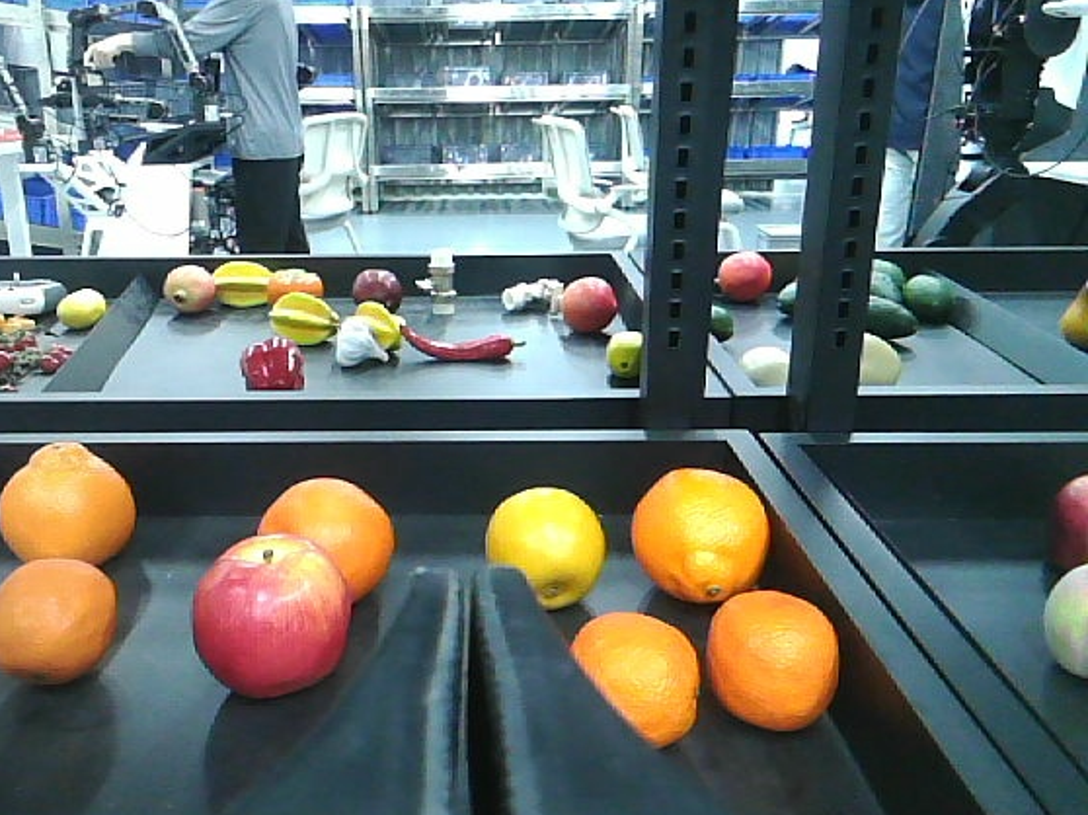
Tell me the width of the bright red apple located at (272, 609) in the real world. Report lengths in inches. No need to be exact. Use a full sentence.
Answer: In reality, the bright red apple located at (272, 609) is 4 inches wide.
At what distance from the camera does the lemon located at (544, 531) appear? Report lengths in inches. No need to be exact. Use a full sentence.
Answer: The camera depth at the lemon located at (544, 531) is 26 inches.
